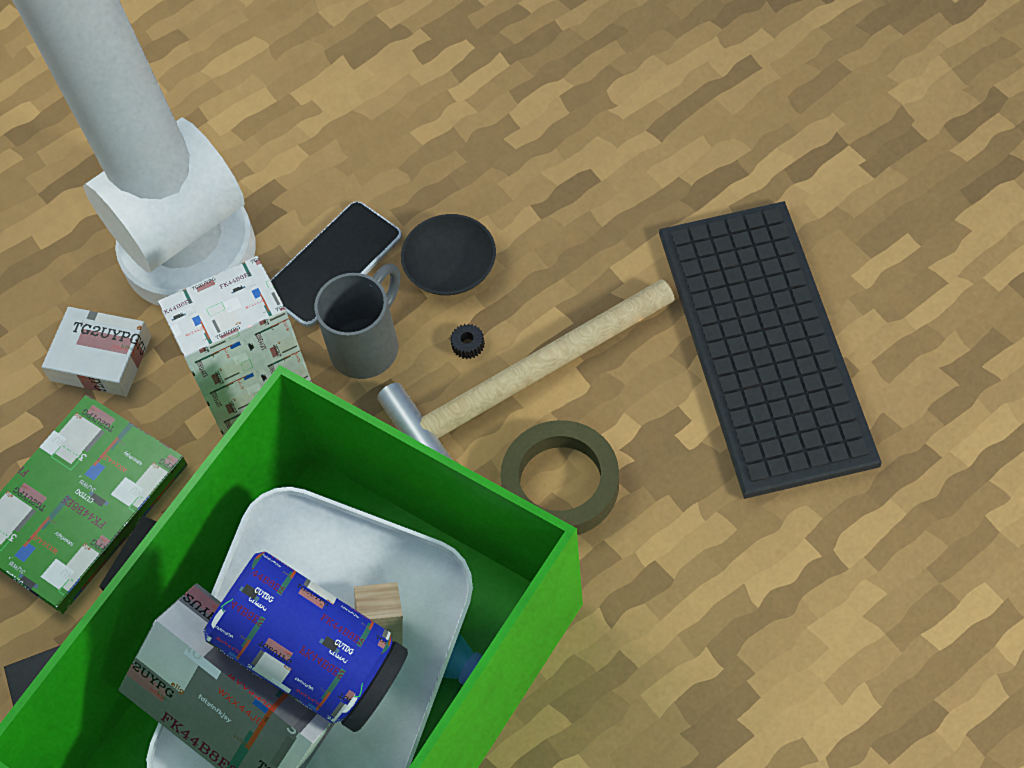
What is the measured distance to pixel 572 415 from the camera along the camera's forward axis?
5.153ft

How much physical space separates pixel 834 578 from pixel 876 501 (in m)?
0.087

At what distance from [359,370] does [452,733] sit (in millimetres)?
430

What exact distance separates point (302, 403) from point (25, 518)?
30.3 centimetres

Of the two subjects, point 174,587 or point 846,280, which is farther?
point 846,280

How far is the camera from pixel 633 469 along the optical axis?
5.050ft

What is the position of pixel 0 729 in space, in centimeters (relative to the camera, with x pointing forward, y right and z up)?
(128.2, -39.7, -26.8)

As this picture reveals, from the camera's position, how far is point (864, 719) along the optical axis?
4.632 feet

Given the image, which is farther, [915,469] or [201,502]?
[915,469]

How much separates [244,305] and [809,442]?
529 mm

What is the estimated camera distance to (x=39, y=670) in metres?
1.456

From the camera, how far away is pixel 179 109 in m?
1.780

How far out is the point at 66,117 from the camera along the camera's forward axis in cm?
178.6

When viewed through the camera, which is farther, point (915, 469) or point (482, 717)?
point (915, 469)

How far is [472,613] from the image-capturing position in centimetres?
147.9

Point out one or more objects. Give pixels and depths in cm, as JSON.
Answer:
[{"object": "box", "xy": [233, 337], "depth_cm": 145.0}, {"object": "jar", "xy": [306, 642], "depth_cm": 125.0}]

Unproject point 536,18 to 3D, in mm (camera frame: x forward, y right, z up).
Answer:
(1807, 27, 400)

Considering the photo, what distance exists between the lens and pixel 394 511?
5.026ft
